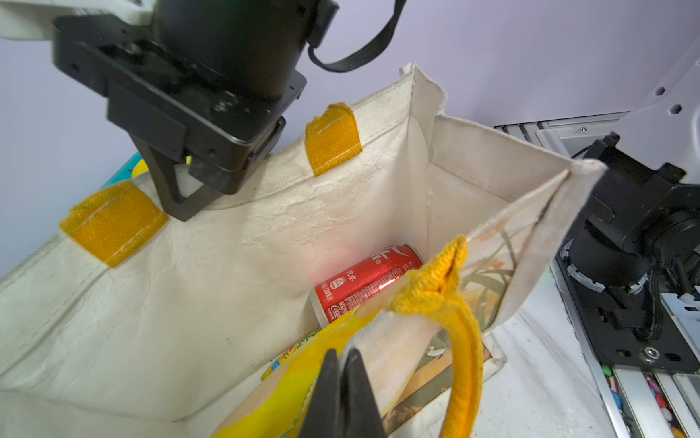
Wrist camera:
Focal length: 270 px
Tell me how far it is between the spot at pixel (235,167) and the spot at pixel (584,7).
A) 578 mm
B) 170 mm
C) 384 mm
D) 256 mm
A
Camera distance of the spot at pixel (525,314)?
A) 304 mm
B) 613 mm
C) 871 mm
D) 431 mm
A
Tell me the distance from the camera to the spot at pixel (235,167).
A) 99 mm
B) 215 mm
A
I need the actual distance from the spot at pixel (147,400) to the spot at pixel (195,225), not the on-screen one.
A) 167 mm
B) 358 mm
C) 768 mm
A
